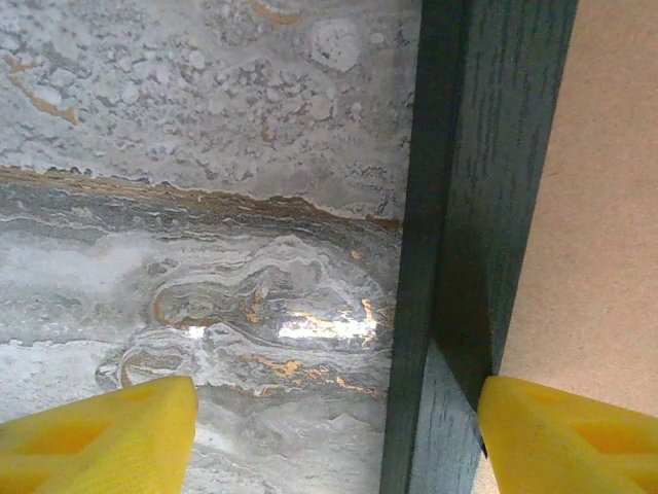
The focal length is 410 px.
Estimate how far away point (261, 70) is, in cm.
8.5
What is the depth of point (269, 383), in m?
0.117
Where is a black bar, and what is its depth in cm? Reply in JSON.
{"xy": [491, 56], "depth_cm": 7.1}
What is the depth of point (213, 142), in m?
0.090
